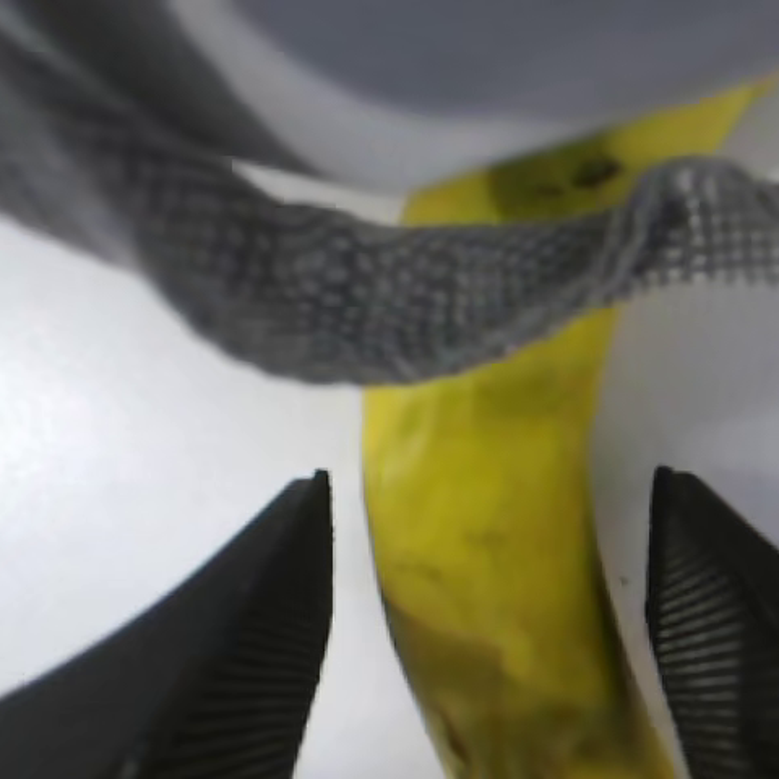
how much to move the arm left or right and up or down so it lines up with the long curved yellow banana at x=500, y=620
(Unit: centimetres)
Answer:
0.2 cm right, 0.6 cm down
